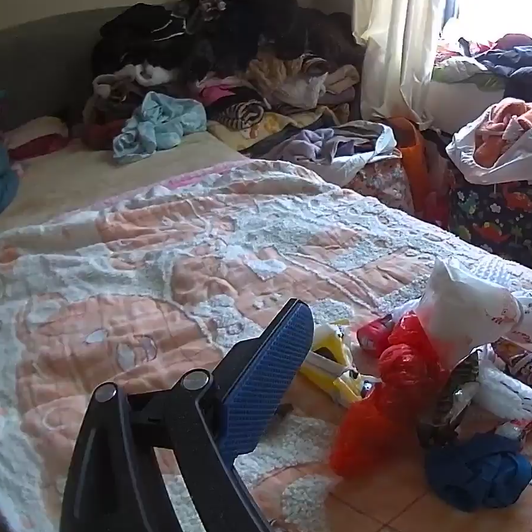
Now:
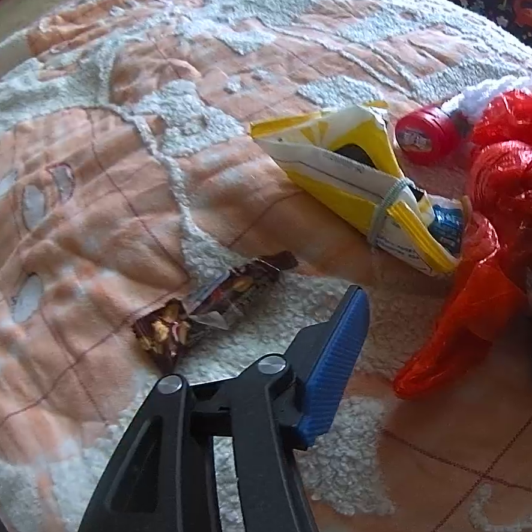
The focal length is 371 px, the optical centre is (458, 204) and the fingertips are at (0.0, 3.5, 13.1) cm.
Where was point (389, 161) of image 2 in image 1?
[342, 357]
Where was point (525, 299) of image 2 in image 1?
[396, 426]
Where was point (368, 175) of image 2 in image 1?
[331, 365]
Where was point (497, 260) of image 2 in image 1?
[372, 404]
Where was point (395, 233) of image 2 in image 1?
[343, 395]
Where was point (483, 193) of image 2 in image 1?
[379, 374]
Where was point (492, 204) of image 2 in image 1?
[382, 379]
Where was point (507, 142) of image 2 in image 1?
[397, 345]
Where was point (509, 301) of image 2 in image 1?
[384, 426]
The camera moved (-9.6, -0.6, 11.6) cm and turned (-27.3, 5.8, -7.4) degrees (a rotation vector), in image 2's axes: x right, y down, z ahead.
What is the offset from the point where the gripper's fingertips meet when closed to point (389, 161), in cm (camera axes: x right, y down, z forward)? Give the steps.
Same point in image 1: (342, 357)
Lens distortion: too large to triangulate
Depth ~ 16.3 cm
Right of the camera = (x - centre x) * depth / focal length = (389 - 458) * 16.3 / 371 = -3.0 cm
Down from the camera = (y - centre y) * depth / focal length = (161 - 204) * 16.3 / 371 = -1.9 cm
From the fingertips = (right, down, depth) - fingertips = (-3.0, -1.9, 16.3) - (0.0, 3.5, 13.1) = (-3.0, -5.4, 3.2) cm
If I closed now, would that point be between the fingertips? no
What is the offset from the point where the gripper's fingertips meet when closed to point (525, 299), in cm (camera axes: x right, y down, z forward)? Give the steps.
Same point in image 1: (396, 426)
Lens distortion: too large to triangulate
Depth ~ 11.6 cm
Right of the camera = (x - centre x) * depth / focal length = (525 - 458) * 11.6 / 371 = 2.1 cm
Down from the camera = (y - centre y) * depth / focal length = (299 - 204) * 11.6 / 371 = 3.0 cm
From the fingertips = (right, down, depth) - fingertips = (2.1, 3.0, 11.6) - (0.0, 3.5, 13.1) = (2.1, -0.5, -1.5) cm
If I closed now, would that point be between the fingertips? maybe
